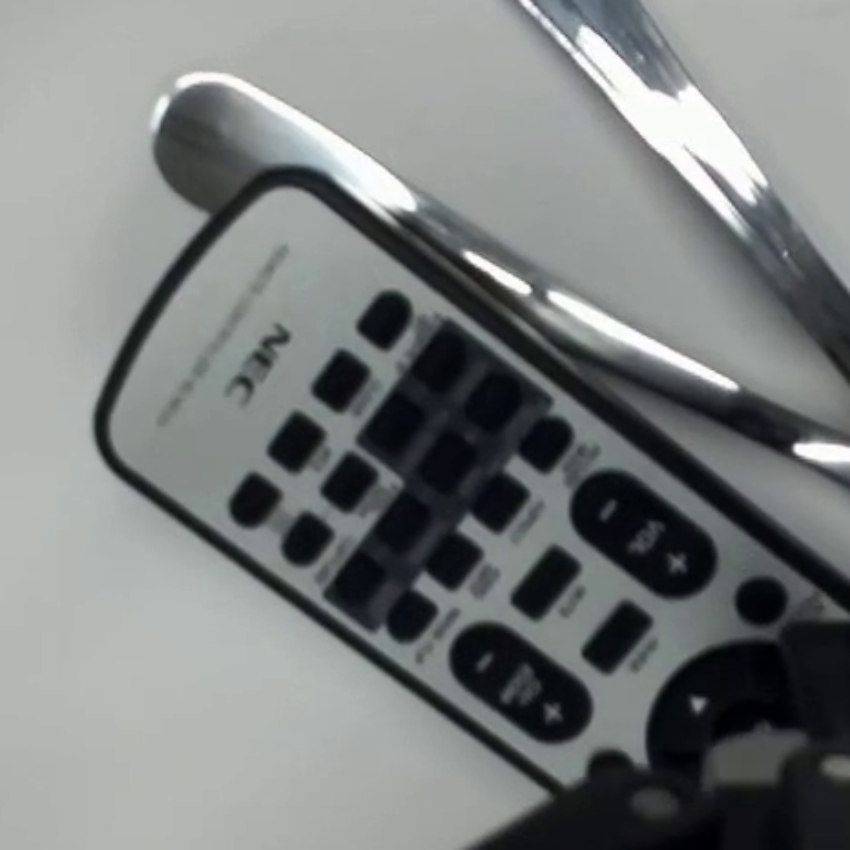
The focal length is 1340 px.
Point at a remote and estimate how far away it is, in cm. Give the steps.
Pixel: (358, 427)
Opposite edges: (375, 661), (582, 376)
Span in the image = √((582 - 375)² + (661 - 376)²) = 352 px
Actual span ≈ 4.6 cm
Distance from the camera = focal length · actual span / span in the image = 1340 · 4.6 / 352 = 17.5 cm
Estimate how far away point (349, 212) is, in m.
0.16
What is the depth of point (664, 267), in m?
0.19
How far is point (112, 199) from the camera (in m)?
0.19
